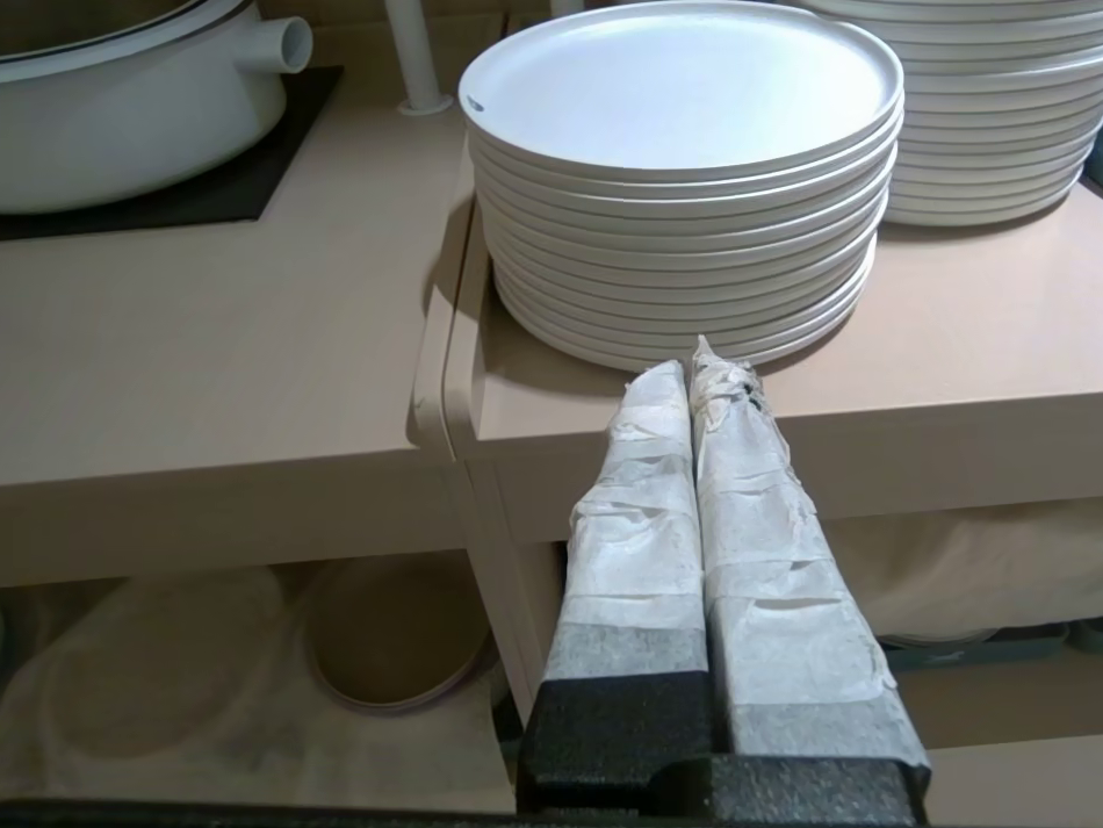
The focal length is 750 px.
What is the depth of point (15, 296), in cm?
51.0
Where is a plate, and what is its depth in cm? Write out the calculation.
Location: (683, 91)
Opposite edges: (461, 104), (901, 77)
Apparent size = sqrt((901 - 461)**2 + (104 - 77)**2) = 441 px
Physical size ~ 22.9 cm
Distance = focal length * physical size / apparent size = 750 * 22.9 / 441 = 38.9 cm
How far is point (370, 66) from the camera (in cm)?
78.7
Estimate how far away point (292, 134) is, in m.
0.67
